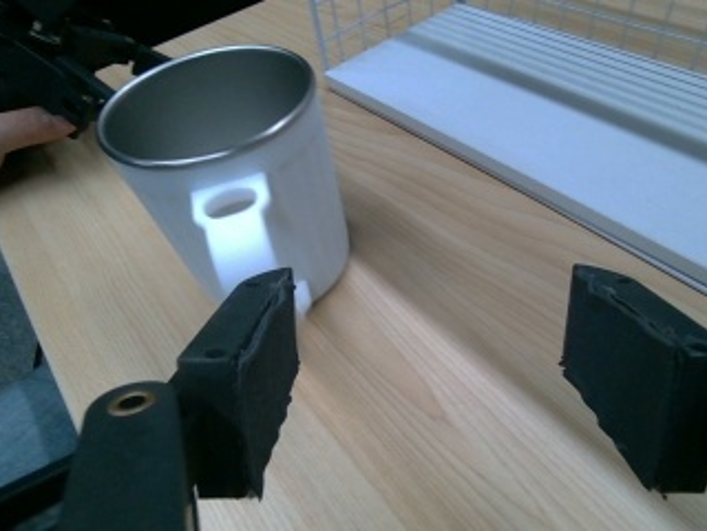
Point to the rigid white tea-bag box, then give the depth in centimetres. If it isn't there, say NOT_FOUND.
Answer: NOT_FOUND
quick q: the mug at (x=226, y=167) under 7 centimeters from the cam? Answer yes or no. If it isn't there, say NOT_FOUND.
Answer: no
From the viewpoint of this shot, is the spot at pixel (x=334, y=428) under 30 centimeters away? Answer yes or no.
Answer: yes
I want to know how far the spot at pixel (x=376, y=319) is from the camera. [centimetres]
Answer: 23.3 centimeters
